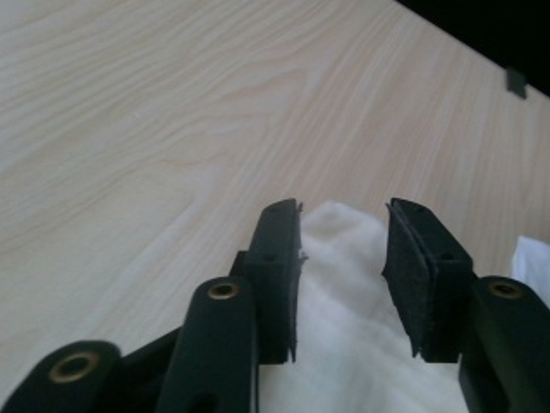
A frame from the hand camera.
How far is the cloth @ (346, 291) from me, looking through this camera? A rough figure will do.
Approx. 6 inches.
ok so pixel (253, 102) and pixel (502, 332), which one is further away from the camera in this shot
Pixel (253, 102).
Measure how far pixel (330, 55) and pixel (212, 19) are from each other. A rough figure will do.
Approx. 3 inches.
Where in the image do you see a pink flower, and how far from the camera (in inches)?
I'd need a view that shows the pink flower, and this one doesn't.
